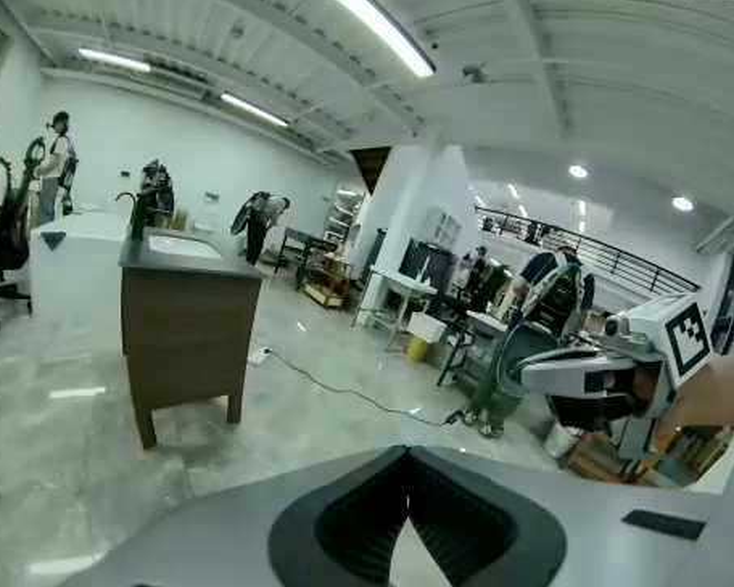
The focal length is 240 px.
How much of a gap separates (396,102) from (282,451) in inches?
152.34

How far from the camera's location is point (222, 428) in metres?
0.968

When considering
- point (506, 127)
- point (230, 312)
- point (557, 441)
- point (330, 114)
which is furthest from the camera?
point (330, 114)

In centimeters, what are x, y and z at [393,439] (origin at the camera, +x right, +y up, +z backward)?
(13.8, -85.7, -126.5)

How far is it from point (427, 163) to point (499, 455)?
3403 mm

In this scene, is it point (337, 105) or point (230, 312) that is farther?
point (337, 105)

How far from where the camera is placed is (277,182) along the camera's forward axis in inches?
201.50

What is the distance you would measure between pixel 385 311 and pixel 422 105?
9.219 ft

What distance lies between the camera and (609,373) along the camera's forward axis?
13.3cm

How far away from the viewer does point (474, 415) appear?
156.7 centimetres

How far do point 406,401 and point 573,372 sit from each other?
176.1 cm

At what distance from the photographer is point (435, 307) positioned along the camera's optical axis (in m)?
3.270

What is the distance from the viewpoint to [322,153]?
17.390 feet

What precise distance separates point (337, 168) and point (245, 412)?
5759 mm

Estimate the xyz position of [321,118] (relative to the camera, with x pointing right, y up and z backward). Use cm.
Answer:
(-88.5, 314.6, -399.9)

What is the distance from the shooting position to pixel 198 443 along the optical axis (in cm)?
84.2

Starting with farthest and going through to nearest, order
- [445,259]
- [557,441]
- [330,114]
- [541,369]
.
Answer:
[330,114] > [445,259] > [557,441] > [541,369]

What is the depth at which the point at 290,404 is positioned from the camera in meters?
1.302

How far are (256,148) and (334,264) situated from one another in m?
3.223

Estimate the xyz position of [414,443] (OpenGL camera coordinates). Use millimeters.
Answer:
(270, -904, -1282)

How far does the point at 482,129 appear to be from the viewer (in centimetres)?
265.4

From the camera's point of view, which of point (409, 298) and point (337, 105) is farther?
point (337, 105)
